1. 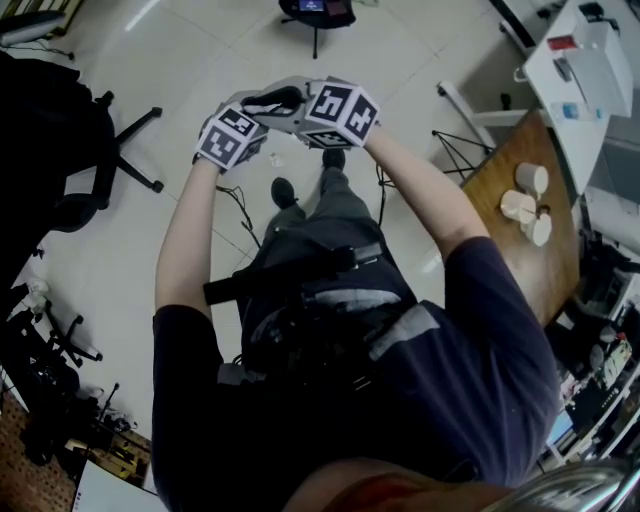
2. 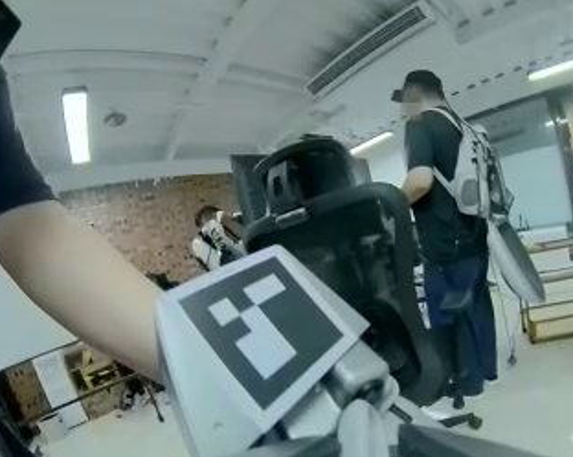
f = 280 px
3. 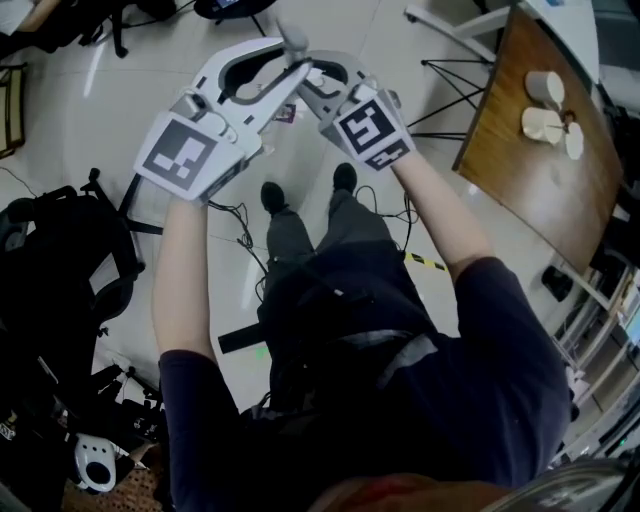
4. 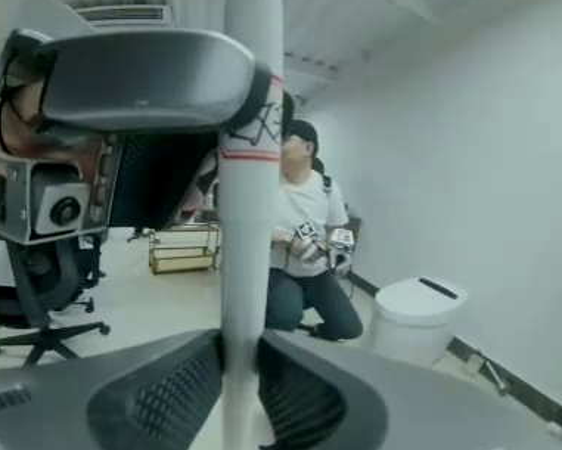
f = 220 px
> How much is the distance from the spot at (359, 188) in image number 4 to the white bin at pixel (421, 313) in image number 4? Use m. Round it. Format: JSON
{"value_m": 1.9}
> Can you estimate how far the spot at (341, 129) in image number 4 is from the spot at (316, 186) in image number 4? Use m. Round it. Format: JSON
{"value_m": 2.4}
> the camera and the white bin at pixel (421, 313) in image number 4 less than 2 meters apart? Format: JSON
{"value": true}
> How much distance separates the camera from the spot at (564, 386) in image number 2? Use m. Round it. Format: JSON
{"value_m": 0.8}
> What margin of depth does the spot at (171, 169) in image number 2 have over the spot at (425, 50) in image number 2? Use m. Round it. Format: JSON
{"value_m": 1.7}
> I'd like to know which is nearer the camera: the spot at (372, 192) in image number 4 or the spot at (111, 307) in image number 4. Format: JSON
{"value": "spot at (111, 307) in image number 4"}
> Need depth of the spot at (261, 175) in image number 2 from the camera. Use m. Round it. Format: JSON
{"value_m": 0.8}
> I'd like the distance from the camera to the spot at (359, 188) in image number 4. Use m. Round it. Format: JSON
{"value_m": 2.7}
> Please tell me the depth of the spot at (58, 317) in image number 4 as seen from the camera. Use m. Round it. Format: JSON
{"value_m": 1.0}
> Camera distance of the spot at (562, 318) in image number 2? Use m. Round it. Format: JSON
{"value_m": 1.2}
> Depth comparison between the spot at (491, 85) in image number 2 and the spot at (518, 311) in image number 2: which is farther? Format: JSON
{"value": "spot at (491, 85) in image number 2"}
